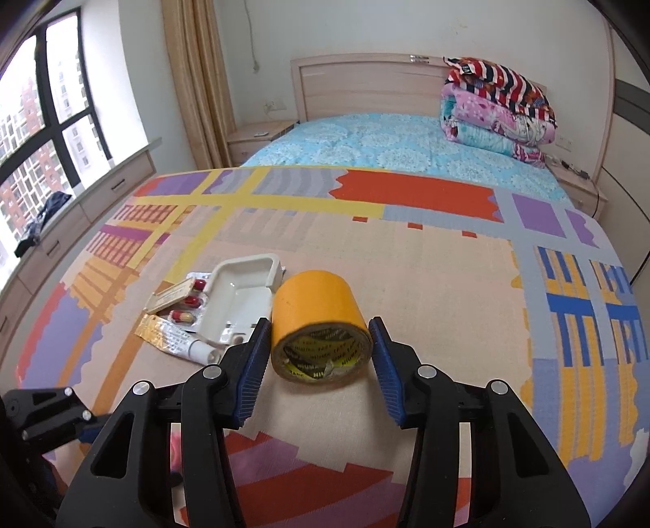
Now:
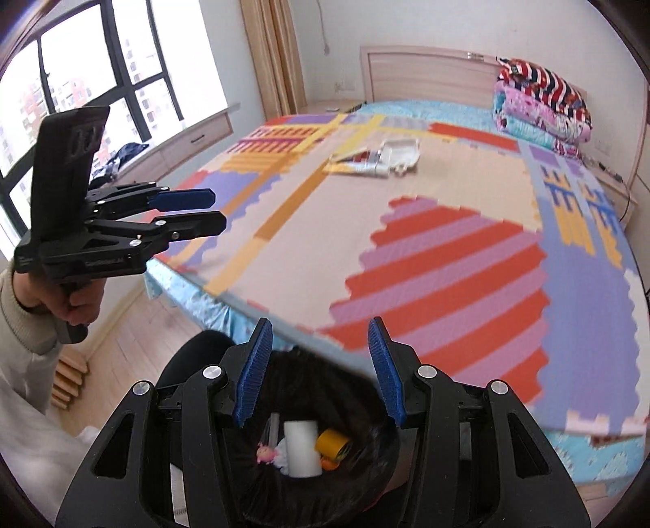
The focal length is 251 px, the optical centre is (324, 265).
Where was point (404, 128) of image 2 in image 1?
[290, 195]
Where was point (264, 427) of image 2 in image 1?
out of view
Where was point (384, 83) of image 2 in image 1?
[318, 98]
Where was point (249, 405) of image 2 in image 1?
on the gripper
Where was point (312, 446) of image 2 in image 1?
out of view
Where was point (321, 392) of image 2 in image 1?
out of view
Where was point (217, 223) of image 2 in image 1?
moved
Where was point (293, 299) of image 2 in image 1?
out of view
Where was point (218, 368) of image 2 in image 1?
on the gripper
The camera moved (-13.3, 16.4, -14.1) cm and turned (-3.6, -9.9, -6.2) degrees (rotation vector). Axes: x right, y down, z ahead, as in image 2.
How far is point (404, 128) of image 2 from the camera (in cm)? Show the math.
Match in image 1: (290, 195)
Lens distortion: too large to triangulate
Depth by eye ≈ 40.4 cm
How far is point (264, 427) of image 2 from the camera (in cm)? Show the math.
Match in image 1: out of view, so can't triangulate
Depth by eye ≈ 36.0 cm
